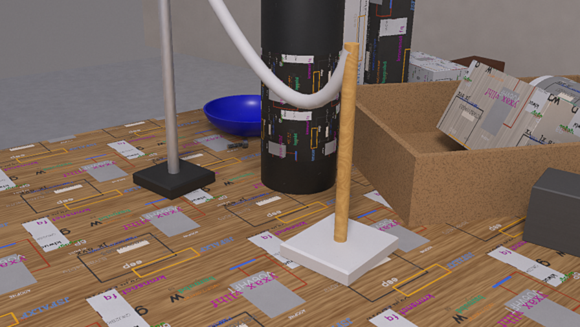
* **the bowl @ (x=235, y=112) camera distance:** 897 mm.
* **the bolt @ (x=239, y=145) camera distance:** 787 mm.
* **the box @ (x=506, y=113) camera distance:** 684 mm.
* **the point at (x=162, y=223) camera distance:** 599 mm.
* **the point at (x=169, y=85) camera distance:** 637 mm.
